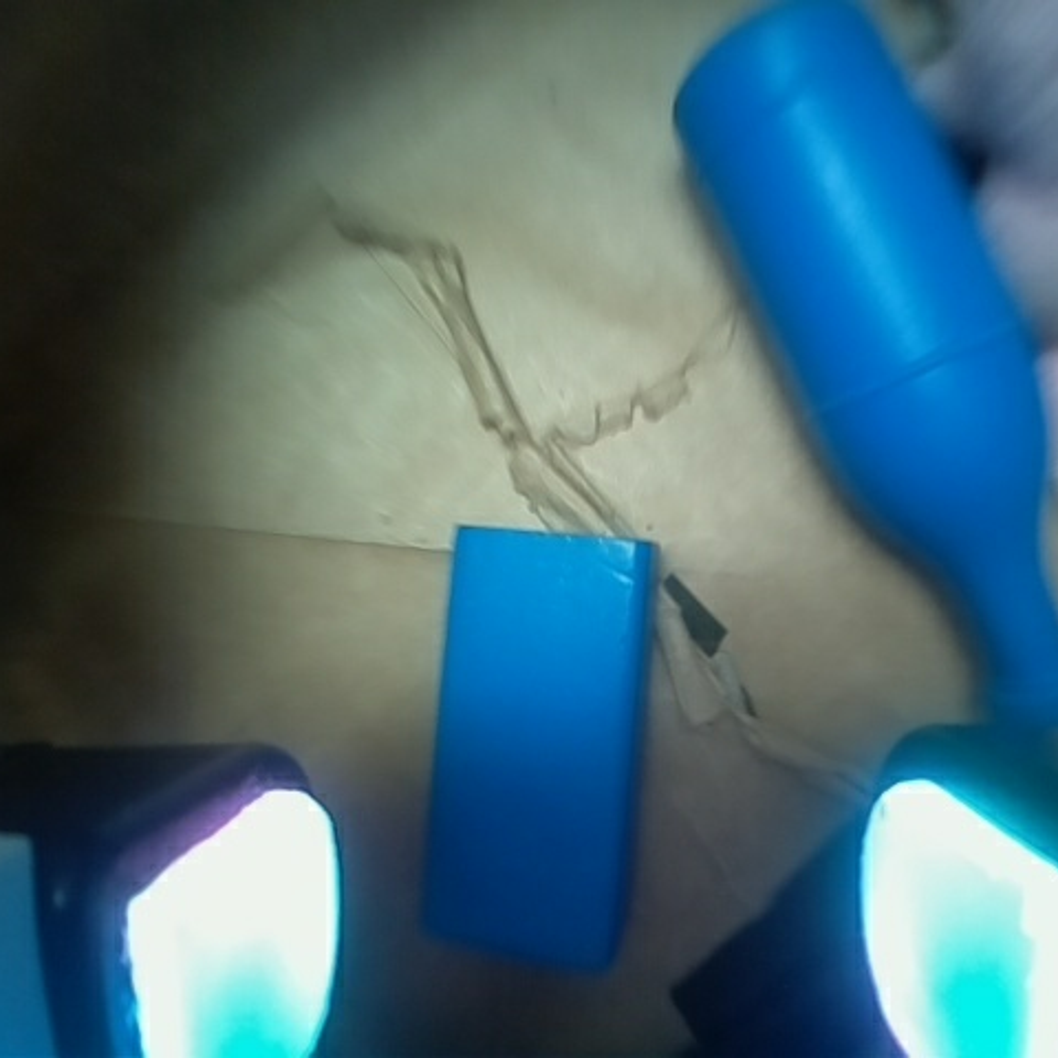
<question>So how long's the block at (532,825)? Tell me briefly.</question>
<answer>6.6 centimetres.</answer>
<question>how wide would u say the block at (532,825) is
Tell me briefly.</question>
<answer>roughly 3.1 centimetres</answer>
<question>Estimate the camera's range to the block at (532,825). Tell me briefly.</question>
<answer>Roughly 11.1 centimetres from the viewpoint.</answer>
